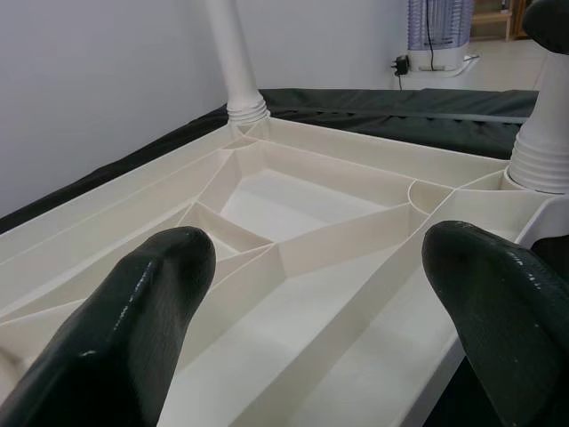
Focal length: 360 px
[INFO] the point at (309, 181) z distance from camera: 37 centimetres
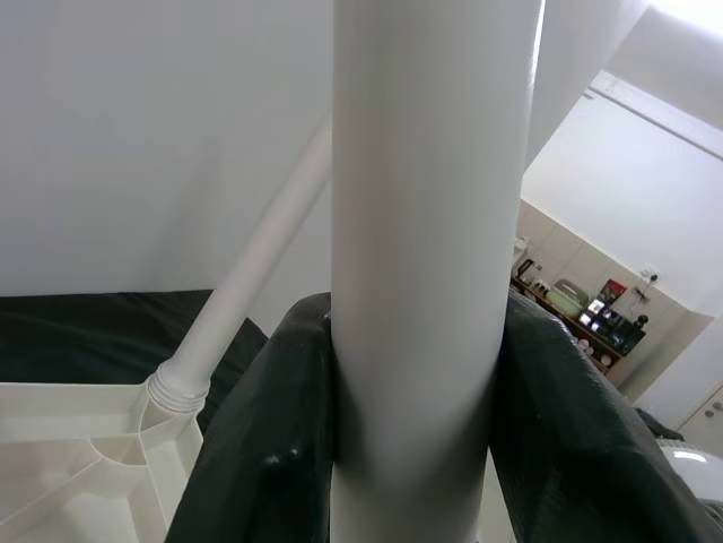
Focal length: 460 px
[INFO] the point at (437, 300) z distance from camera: 6 centimetres
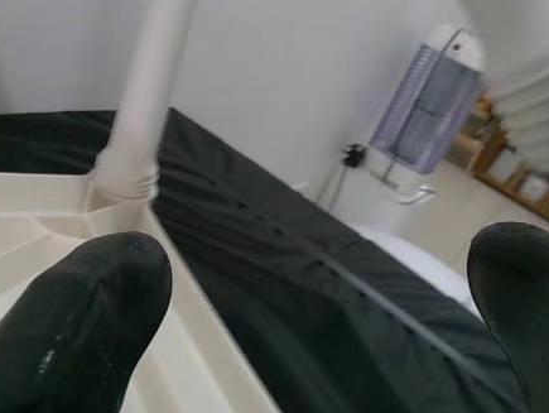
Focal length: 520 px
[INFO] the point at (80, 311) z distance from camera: 7 centimetres
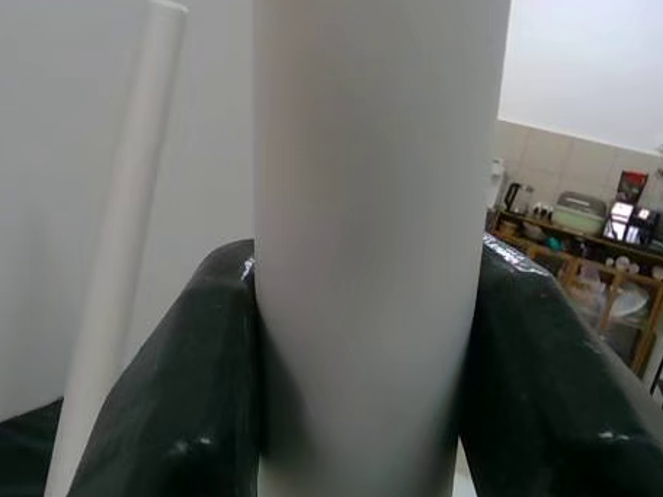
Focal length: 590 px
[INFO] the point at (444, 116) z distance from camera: 6 centimetres
